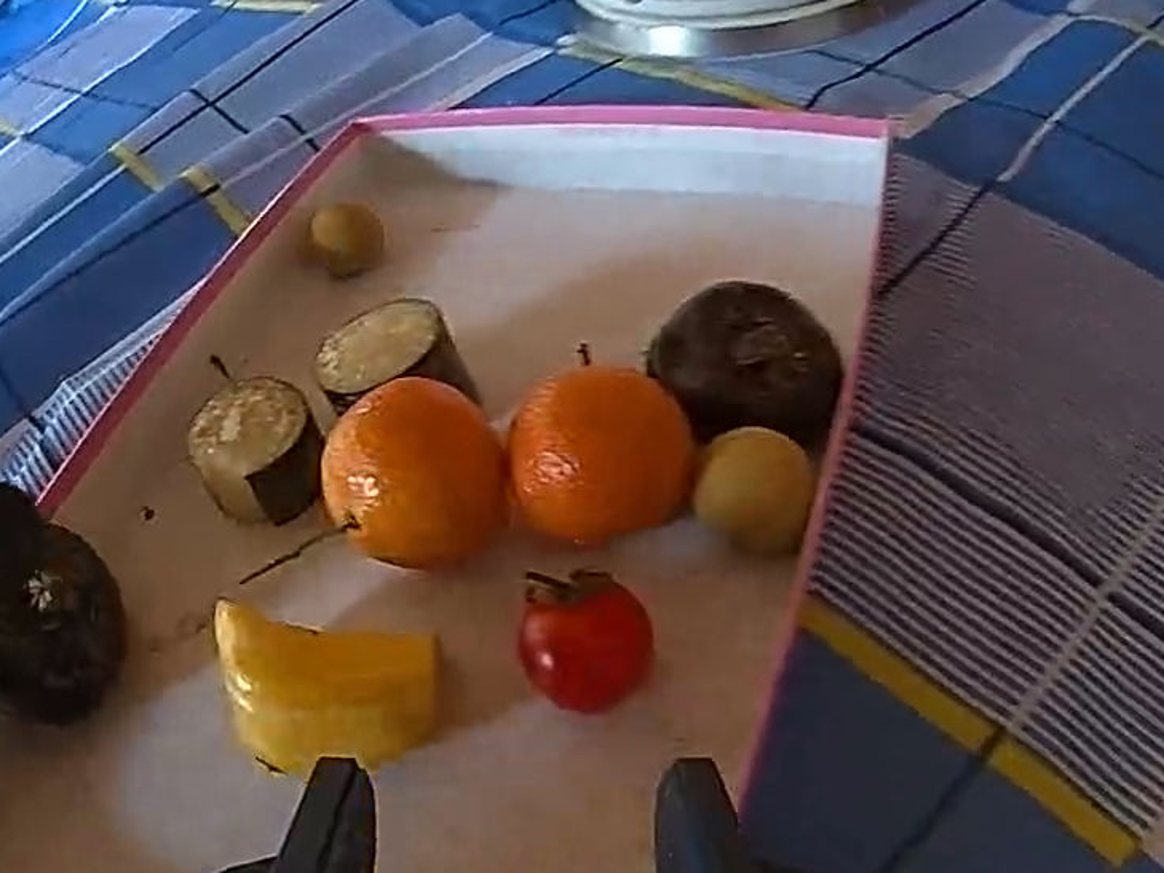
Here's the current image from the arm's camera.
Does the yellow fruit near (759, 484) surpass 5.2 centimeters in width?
Nope.
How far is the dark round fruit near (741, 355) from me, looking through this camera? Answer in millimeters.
214 millimeters, roughly.
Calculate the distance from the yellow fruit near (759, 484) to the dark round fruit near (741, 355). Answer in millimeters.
Best guess: 35 millimeters.
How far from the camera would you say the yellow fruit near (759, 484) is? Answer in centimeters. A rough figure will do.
The depth is 20 centimeters.
